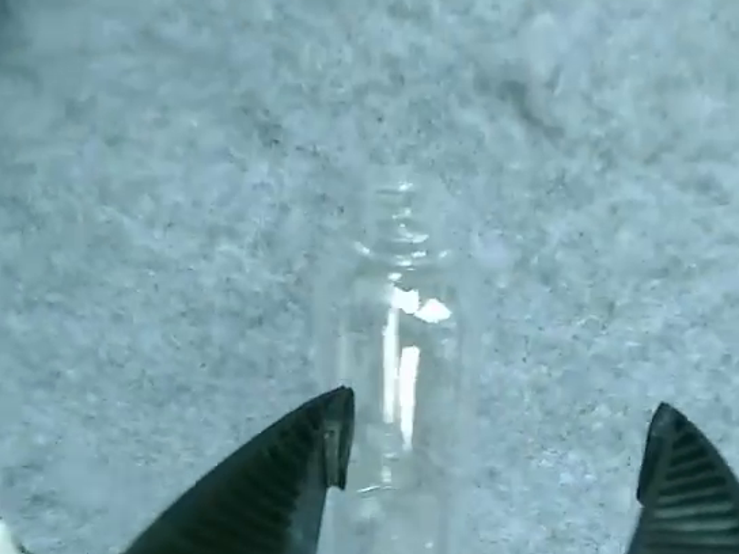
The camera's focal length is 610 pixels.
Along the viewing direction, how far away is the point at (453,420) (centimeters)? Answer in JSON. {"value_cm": 18.6}
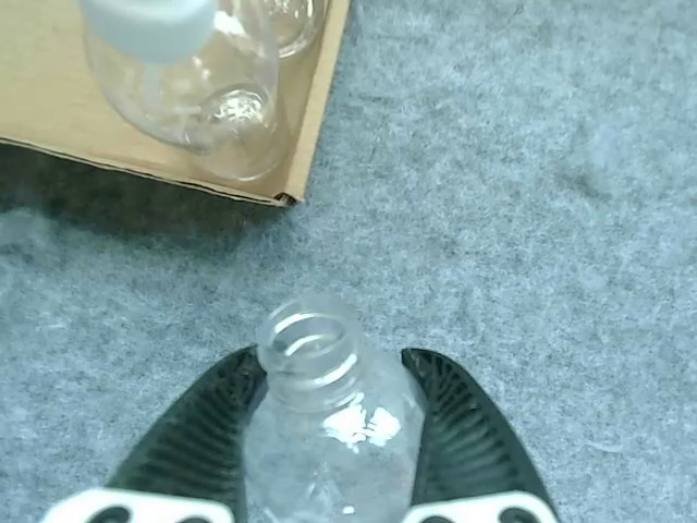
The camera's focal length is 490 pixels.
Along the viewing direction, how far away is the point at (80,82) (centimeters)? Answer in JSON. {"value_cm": 18.3}
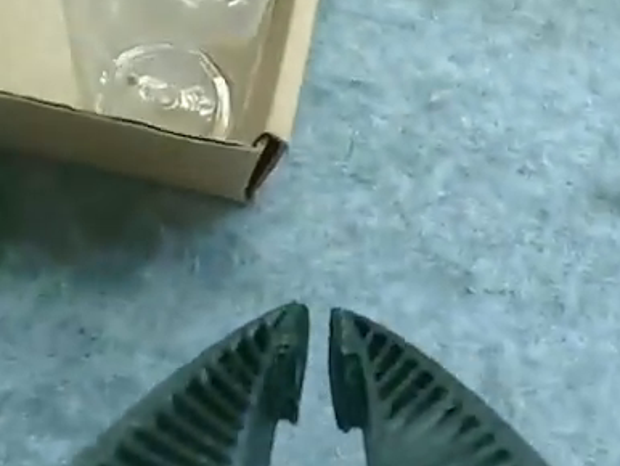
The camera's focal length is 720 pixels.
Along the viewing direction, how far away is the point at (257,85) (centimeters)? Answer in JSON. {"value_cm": 19.2}
